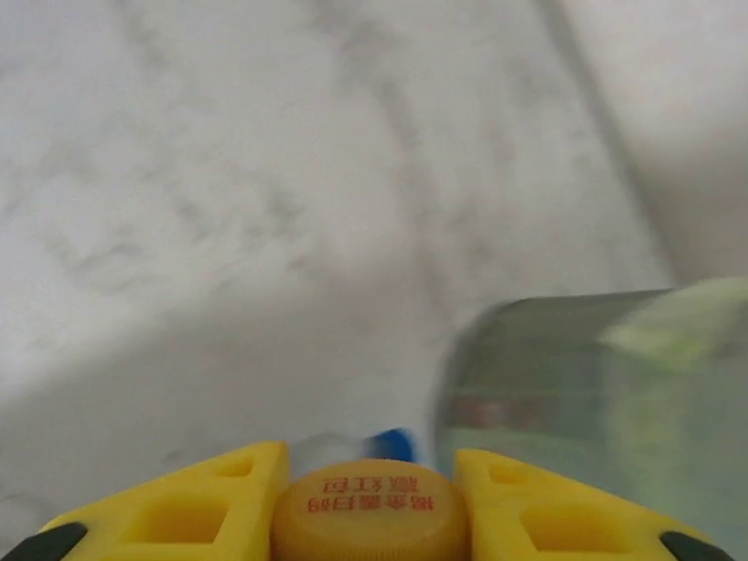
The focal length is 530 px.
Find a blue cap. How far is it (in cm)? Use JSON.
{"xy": [391, 444], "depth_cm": 34.8}
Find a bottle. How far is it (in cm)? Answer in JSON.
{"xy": [371, 533], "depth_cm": 7.4}
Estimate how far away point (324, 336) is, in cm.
35.7
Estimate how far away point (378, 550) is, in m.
0.07
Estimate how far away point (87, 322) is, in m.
0.28
